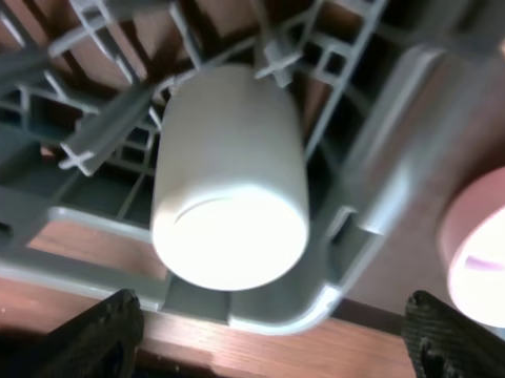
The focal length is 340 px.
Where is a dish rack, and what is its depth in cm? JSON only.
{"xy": [398, 69], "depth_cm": 13.4}
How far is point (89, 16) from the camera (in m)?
0.157
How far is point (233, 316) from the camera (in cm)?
15.1
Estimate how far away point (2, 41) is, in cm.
17.7
